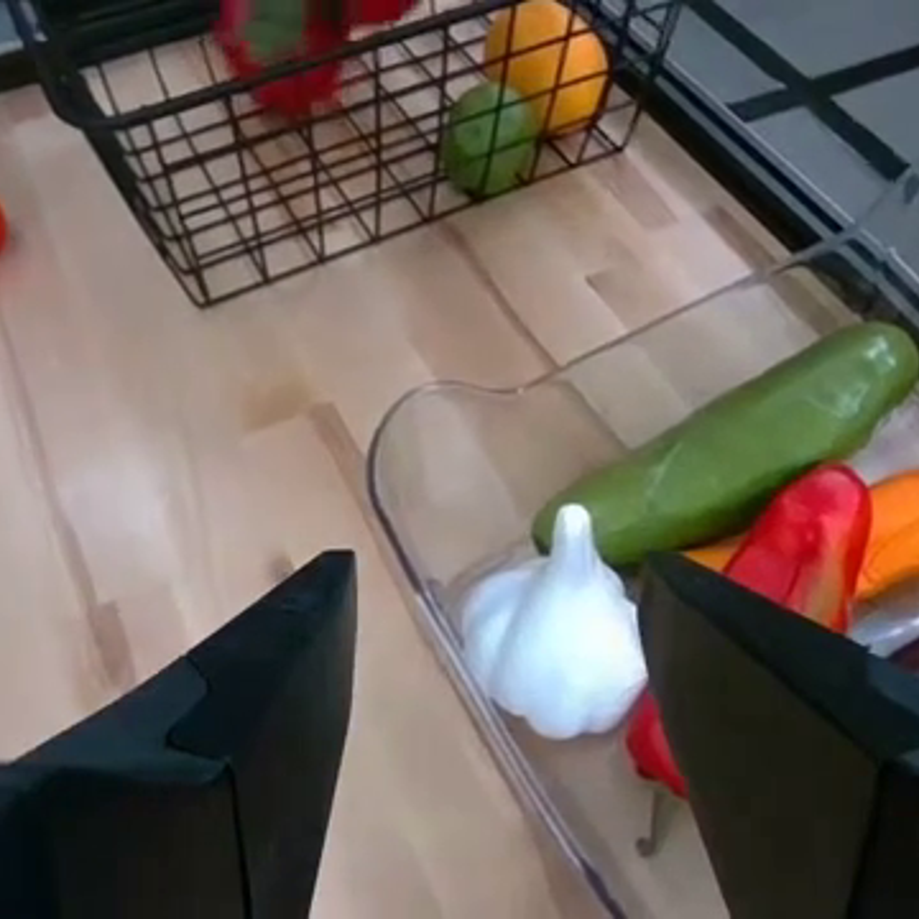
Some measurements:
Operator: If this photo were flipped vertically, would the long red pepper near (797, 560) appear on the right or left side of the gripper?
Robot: Right
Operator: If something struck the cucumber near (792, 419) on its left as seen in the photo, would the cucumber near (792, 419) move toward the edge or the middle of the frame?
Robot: The edge
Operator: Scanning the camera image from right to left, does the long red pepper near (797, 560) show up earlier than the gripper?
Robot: Yes
